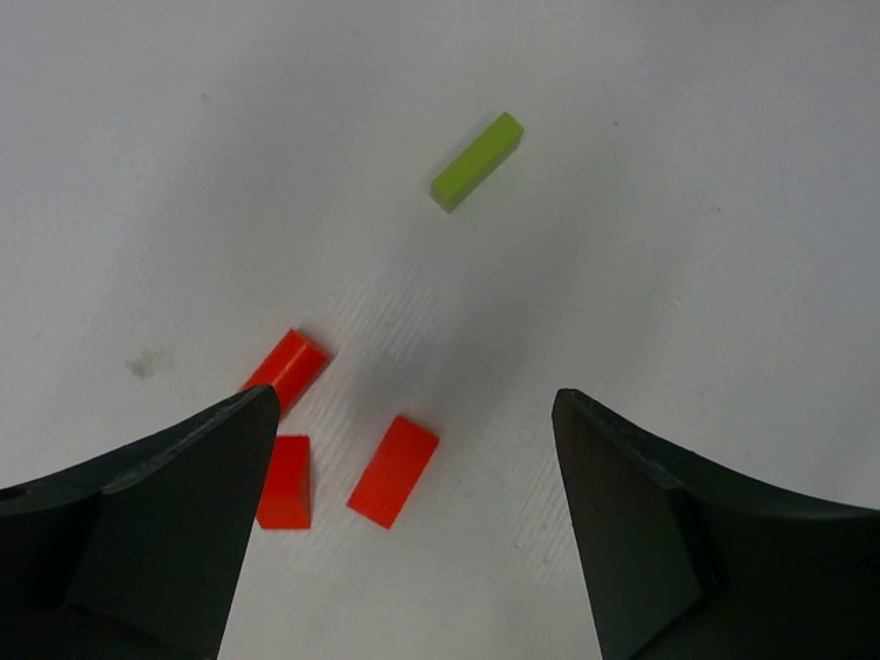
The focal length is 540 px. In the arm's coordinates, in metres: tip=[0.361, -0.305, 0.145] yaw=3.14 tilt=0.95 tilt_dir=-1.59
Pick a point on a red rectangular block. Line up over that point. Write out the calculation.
Red rectangular block: pixel (402, 457)
Going straight down, the gripper lands at: (419, 387)
Error right in the image ~ -0.008 m
Error up in the image ~ -0.033 m
Image right, in the arm's axes = (cos(yaw), sin(yaw)) = (cos(3.14), sin(3.14)) = (-1.000, 0.002)
Image up, in the arm's axes = (-sin(yaw), cos(yaw)) = (-0.002, -1.000)
Move = error right * image right + error up * image up = -0.008 * (-1.000, 0.002) + (-0.033) * (-0.002, -1.000) = (0.008, 0.033) m
Goal = tip + move = (0.361, -0.305) + (0.008, 0.033) = (0.369, -0.272) m
Distance to move = sqrt(0.008**2 + 0.033**2) = 0.034 m
Lined up before the move (within 0.02 m)? 0.034 >= 0.02, so no
